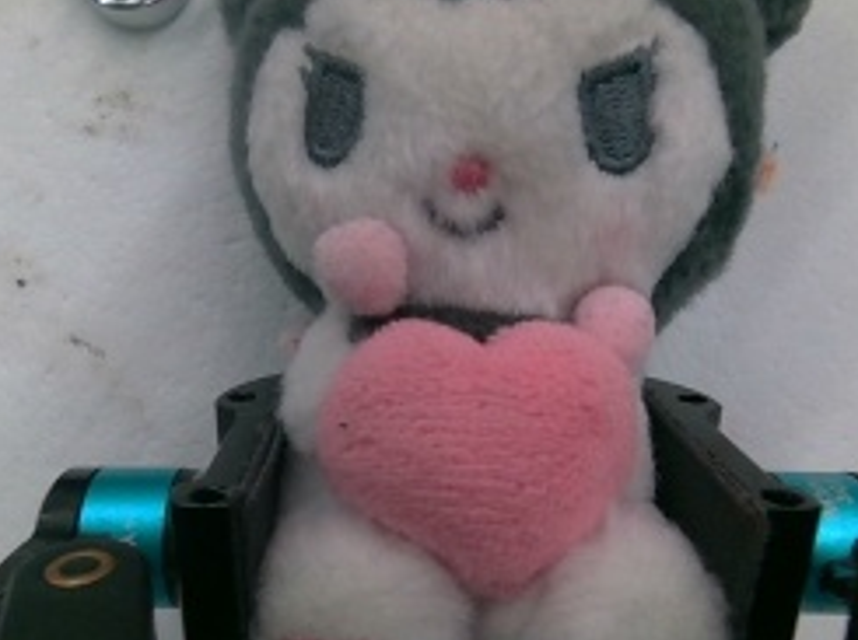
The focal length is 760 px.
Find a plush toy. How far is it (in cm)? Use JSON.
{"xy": [495, 141], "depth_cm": 7.3}
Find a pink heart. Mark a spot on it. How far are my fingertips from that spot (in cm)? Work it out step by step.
Where the fingertips would meet: at (450, 448), depth ≈ 11.4 cm
Pink heart: at (474, 431), depth ≈ 5.9 cm
Forward = object depth - fingertip depth = 5.9 - 11.4 = -5.5 cm
Right of the fingertips ≈ -0.3 cm
Down from the fingertips ≈ -0.5 cm
Total distance = √(forward² + right² + down²) = √((-5.5)² + (-0.3)² + (-0.5)²) = 5.5 cm
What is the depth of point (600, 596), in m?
0.060
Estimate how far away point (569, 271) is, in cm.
7.0
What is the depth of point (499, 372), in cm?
6.0
